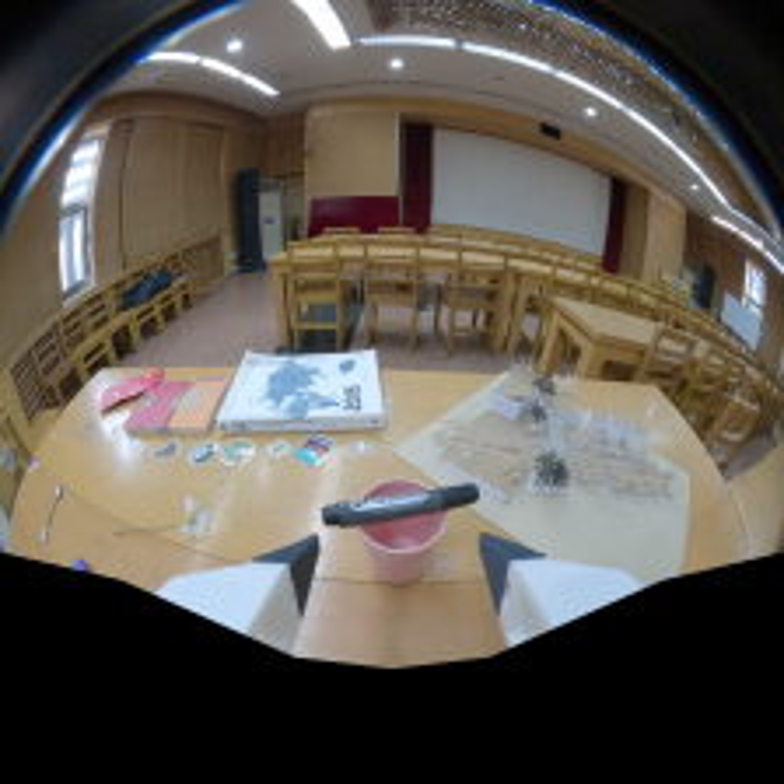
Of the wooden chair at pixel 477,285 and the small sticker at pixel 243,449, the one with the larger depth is the wooden chair.
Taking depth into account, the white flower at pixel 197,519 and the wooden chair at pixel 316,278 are 1.95 metres apart.
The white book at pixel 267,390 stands 0.03 metres high.
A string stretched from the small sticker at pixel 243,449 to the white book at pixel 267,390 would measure 0.13 metres.
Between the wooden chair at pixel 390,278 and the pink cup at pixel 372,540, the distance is 2.21 metres.
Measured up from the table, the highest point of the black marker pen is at 0.13 metres.
